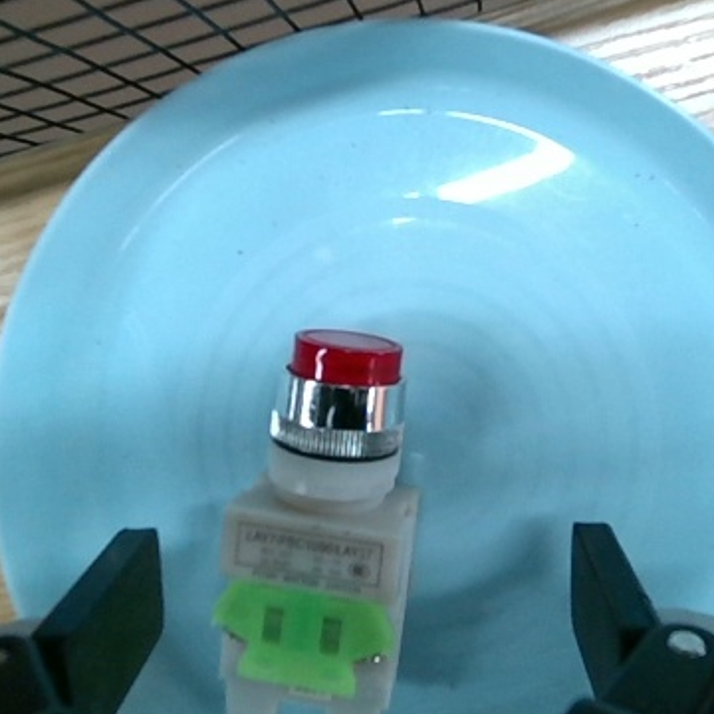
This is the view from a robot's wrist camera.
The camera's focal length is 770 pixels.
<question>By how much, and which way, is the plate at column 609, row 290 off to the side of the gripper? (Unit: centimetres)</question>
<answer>right by 5.3</answer>
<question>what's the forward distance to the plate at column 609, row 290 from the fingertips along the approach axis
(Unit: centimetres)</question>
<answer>1.1</answer>
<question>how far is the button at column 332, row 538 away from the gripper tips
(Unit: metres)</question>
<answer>0.017</answer>
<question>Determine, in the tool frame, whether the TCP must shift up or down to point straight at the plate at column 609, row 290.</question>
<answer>up</answer>
